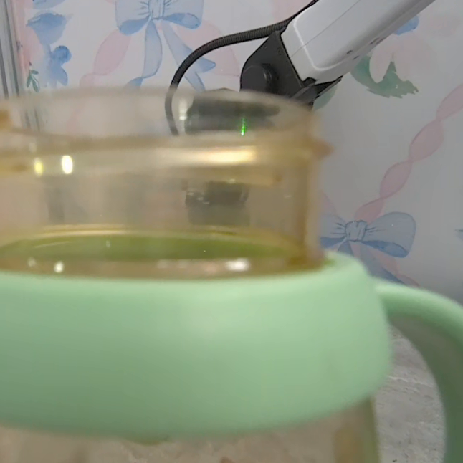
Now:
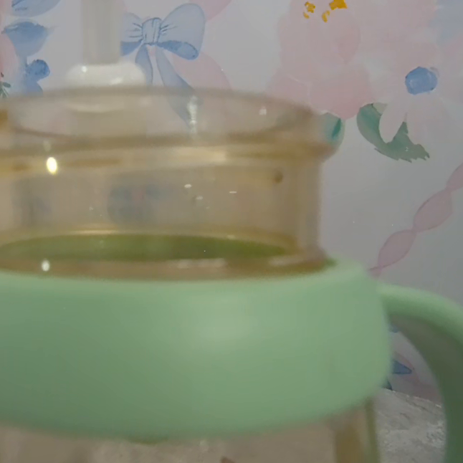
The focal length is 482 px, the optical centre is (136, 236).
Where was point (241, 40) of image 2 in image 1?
[237, 5]
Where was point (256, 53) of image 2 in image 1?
[252, 15]
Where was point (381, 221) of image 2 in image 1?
[379, 156]
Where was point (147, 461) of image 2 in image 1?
moved
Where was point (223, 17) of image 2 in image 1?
out of view
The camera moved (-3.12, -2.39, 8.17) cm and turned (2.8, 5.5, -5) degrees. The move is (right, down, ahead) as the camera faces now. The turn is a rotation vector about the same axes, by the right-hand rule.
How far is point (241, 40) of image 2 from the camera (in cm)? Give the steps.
In image 1: (237, 5)
Lens distortion: small, but non-square pixels can throw off triangulation
Depth ≈ 58.9 cm
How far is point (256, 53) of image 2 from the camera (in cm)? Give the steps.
In image 1: (252, 15)
Lens distortion: small, but non-square pixels can throw off triangulation
Depth ≈ 58.5 cm
